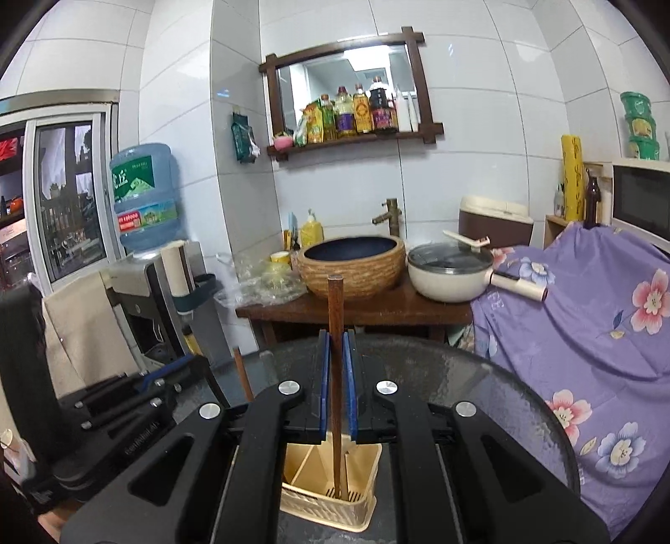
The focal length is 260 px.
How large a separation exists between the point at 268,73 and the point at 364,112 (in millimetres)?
551

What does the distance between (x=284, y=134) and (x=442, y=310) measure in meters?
0.946

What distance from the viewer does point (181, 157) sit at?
2.650 feet

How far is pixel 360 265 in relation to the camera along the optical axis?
0.752m

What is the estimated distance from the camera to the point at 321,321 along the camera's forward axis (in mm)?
795

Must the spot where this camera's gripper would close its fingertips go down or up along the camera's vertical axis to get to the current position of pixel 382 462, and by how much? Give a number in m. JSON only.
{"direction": "down", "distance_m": 0.251}

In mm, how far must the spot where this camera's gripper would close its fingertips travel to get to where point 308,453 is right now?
179

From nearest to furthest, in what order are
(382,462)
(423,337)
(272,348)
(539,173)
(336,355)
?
(336,355)
(382,462)
(272,348)
(423,337)
(539,173)

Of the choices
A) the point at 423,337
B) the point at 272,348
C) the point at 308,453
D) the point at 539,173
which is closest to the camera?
the point at 308,453

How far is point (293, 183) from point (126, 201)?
2.459 ft

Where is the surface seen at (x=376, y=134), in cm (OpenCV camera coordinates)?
(16.4, -53.2, 90.0)

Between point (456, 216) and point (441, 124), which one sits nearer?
point (441, 124)

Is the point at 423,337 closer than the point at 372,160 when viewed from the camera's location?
Yes

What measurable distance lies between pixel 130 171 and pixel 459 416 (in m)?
0.995

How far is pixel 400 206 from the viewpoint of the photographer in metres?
1.066

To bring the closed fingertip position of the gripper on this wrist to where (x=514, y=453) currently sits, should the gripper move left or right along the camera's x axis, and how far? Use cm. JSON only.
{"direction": "right", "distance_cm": 4.7}

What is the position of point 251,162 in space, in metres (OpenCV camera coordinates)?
(-0.335, -0.434, 0.943)

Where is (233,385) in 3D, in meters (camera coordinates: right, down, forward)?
(-0.226, 0.257, 0.502)

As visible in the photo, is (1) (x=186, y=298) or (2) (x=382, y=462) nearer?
(2) (x=382, y=462)

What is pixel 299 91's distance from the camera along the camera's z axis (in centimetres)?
99.6

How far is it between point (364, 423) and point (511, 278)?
2.347 ft

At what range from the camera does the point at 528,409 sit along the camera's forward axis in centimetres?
31.0

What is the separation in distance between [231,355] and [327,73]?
1.384 metres

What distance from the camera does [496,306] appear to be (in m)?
0.637

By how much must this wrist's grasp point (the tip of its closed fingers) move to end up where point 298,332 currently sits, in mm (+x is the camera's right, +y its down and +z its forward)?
(-141, 207, 850)

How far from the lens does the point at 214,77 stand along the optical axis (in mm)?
689

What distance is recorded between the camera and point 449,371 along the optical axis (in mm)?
465
